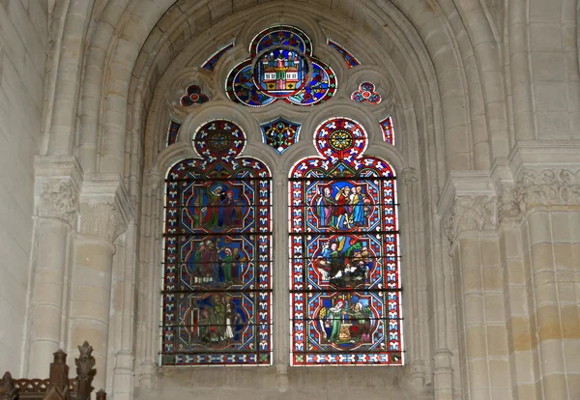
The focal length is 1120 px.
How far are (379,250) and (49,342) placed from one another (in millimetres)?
5978

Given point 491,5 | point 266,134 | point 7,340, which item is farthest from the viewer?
point 266,134

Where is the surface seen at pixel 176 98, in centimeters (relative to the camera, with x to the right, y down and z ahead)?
(-193, -173, 1911)

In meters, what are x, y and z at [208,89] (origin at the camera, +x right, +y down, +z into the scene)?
(-1.39, -1.89, 19.16)

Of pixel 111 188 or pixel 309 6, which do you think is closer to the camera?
pixel 111 188

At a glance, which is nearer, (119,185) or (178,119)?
(119,185)

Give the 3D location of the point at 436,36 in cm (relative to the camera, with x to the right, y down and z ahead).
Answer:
(216, -241, 1656)

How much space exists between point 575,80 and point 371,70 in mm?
4690

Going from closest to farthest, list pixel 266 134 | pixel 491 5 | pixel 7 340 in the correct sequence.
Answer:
pixel 7 340 < pixel 491 5 < pixel 266 134

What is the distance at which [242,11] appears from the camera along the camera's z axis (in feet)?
63.9

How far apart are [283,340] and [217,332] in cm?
105

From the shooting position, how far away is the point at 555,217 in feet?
46.7

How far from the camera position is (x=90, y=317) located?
14.5 meters

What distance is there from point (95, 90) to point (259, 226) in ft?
12.2

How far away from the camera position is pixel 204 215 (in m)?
18.1

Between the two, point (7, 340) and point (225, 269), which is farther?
point (225, 269)

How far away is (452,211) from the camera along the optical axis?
50.5ft

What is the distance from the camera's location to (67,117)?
1494 centimetres

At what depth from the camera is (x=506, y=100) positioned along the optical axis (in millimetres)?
15445

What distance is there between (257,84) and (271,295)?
13.0 feet

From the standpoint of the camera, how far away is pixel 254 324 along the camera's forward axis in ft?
56.3

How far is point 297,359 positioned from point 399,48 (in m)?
5.23

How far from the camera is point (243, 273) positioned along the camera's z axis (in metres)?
17.6
